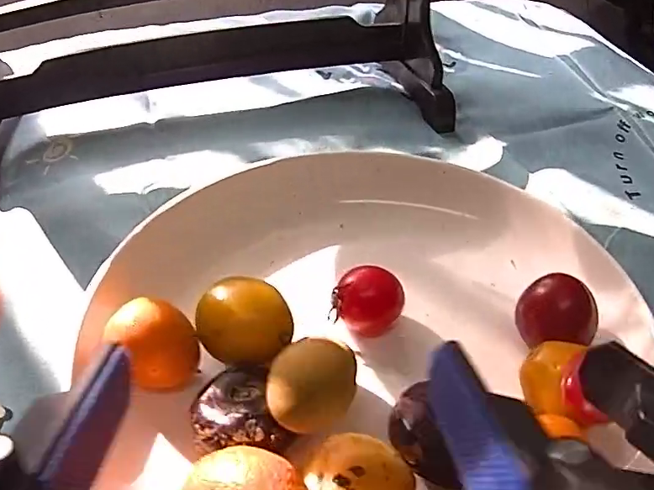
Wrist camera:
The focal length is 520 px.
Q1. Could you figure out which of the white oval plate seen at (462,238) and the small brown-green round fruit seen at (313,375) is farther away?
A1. white oval plate

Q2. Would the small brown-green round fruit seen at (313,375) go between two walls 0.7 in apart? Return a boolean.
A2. false

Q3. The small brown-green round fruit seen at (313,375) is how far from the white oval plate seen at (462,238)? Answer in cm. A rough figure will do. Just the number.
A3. 15

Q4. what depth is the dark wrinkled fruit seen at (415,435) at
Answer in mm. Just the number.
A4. 157

